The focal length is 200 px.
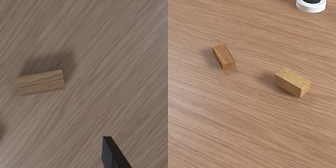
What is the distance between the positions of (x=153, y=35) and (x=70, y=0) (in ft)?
0.468

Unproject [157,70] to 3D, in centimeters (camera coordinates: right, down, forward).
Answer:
(12.0, -2.2, 34.1)

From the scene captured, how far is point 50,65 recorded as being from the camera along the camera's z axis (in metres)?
0.320

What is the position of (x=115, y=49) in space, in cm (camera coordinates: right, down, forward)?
(5.0, -5.6, 32.7)

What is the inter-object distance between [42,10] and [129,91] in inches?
7.61

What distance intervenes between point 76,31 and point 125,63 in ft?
0.309

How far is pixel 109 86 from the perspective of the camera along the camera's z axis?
337 mm

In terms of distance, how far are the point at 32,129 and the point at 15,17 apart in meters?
0.190

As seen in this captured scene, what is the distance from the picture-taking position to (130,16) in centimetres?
32.1

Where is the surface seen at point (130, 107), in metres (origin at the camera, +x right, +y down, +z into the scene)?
(0.078, 0.039, 0.347)

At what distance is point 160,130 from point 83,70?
17.0 cm

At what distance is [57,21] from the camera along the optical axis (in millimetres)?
309

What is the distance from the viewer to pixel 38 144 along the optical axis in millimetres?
341

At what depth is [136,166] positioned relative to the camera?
1.206 feet

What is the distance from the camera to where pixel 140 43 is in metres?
0.330

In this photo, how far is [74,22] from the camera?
12.30 inches

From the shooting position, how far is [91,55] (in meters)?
0.324
